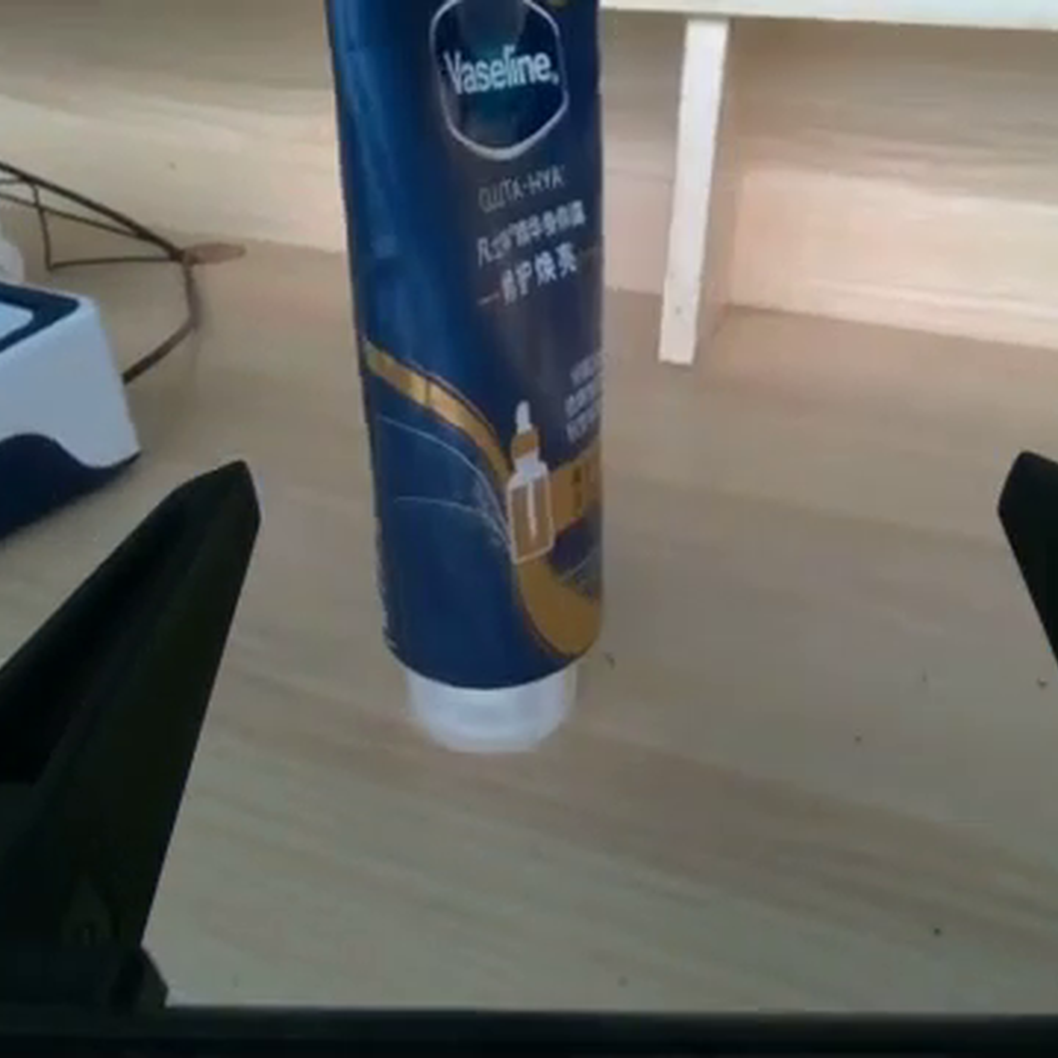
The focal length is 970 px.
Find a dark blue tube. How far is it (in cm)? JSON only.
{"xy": [483, 351], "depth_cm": 18.7}
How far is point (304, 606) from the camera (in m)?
0.31
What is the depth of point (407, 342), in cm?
18.4
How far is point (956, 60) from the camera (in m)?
0.42
